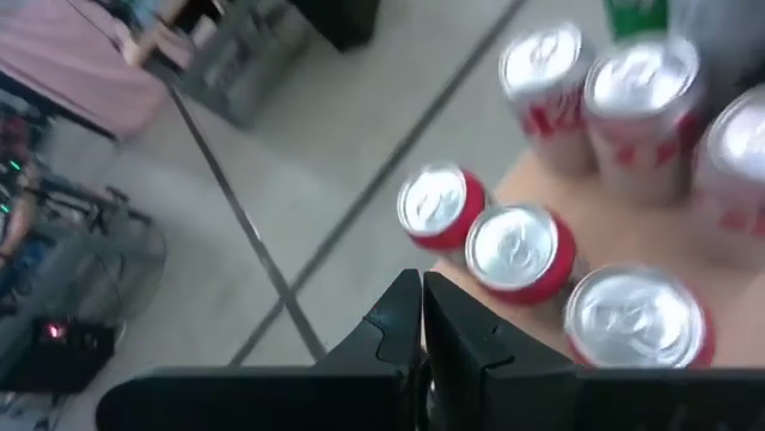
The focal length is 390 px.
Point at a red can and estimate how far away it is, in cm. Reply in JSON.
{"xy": [445, 199], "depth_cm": 26.4}
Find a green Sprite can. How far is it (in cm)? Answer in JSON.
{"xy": [643, 18], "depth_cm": 29.8}
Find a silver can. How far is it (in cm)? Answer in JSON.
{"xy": [643, 89], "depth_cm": 21.4}
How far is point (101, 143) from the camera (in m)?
4.267
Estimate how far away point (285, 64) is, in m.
2.814
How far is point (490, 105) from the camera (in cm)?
165.8
